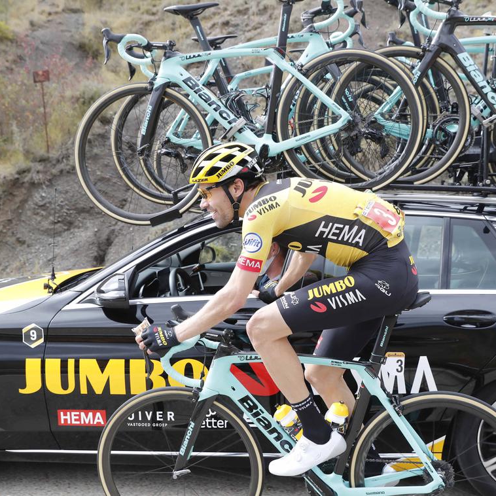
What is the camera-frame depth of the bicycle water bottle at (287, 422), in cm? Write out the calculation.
Opposite edges: (276, 407), (302, 432)
Real span across the line of sight ≈ 17.8 cm
Apparent span = √((302 - 276)² + (432 - 407)²) = 36 px
Focal length ≈ 680 px
Distance from the camera = focal length · real span / apparent span = 680 · 17.8 / 36 = 336.2 cm
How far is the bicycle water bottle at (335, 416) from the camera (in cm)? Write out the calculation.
Opposite edges: (341, 402), (341, 433)
Real span across the line of sight ≈ 15.5 cm
Apparent span = 433 - 402 = 31 px
Distance from the camera = focal length · real span / apparent span = 680 · 15.5 / 31 = 340.0 cm
